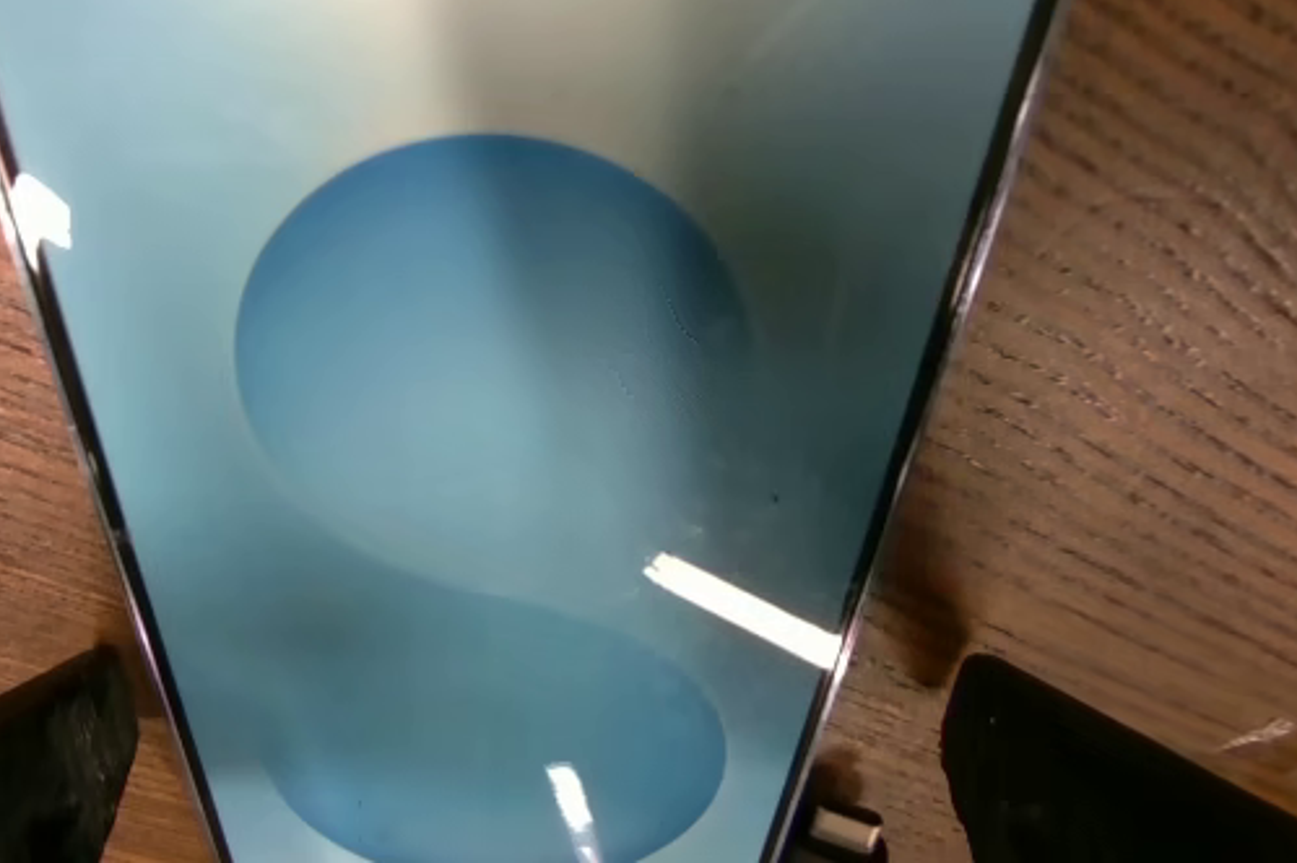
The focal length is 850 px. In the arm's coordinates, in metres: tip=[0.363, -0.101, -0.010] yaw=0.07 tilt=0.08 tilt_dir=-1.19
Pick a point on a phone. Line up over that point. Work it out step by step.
Phone: pixel (495, 209)
Spot straight below the gripper: (543, 681)
Offset right in the image ≈ -0.005 m
Offset up in the image ≈ 0.056 m
Image right, in the arm's axes = (cos(yaw), sin(yaw)) = (cos(0.07), sin(0.07)) = (0.998, 0.070)
Image up, in the arm's axes = (-sin(yaw), cos(yaw)) = (-0.070, 0.998)
Move = offset right * image right + offset up * image up = -0.005 * (0.998, 0.070) + 0.056 * (-0.070, 0.998) = (-0.009, 0.056) m
Goal = tip + move = (0.363, -0.101) + (-0.009, 0.056) = (0.354, -0.045) m
Distance to move = sqrt((-0.009)^2 + 0.056^2) = 0.057 m
Lined up before moving (within 0.02 m)? 0.057 >= 0.02, so no
